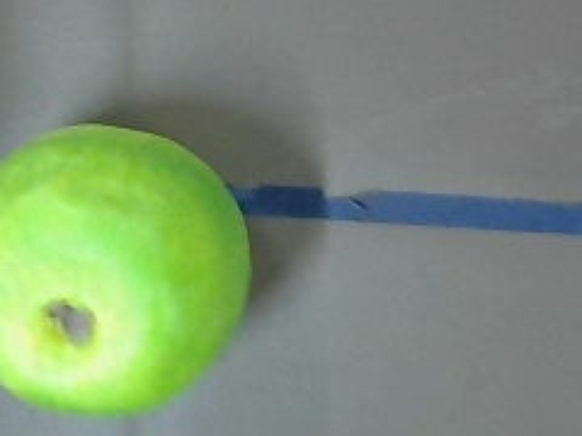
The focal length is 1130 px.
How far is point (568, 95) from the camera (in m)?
0.323
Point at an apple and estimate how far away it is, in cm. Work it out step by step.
Position in the image: (103, 262)
Edge pixels: (86, 411), (119, 130)
Apparent size = √((119 − 86)² + (411 − 130)²) = 283 px
Actual size ≈ 7.5 cm
Distance from the camera = focal length × actual size / apparent size = 1130 × 7.5 / 283 = 29.9 cm
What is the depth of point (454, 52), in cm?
32.3
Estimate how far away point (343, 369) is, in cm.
35.1
